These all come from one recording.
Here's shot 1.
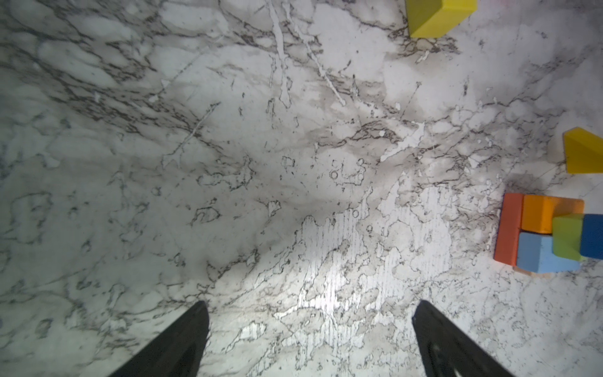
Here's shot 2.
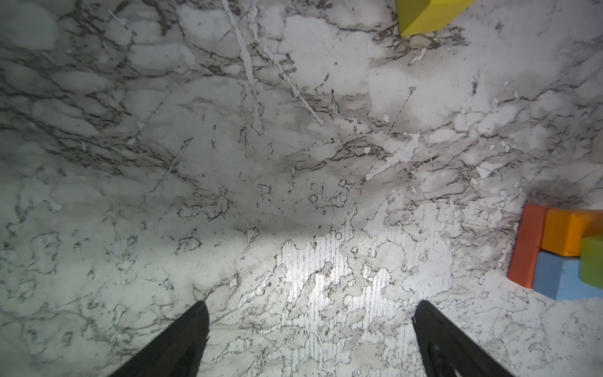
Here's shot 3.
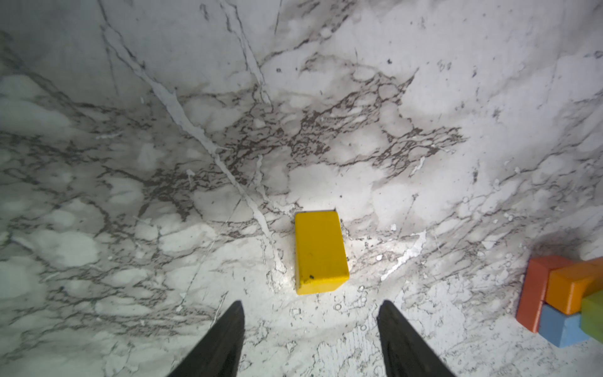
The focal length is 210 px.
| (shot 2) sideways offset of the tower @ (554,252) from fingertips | right by 17.5 centimeters |
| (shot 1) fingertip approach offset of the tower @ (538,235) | 7.5 centimeters |
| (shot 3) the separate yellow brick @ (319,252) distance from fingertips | 3.9 centimeters |
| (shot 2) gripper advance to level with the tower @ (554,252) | 5.2 centimeters |
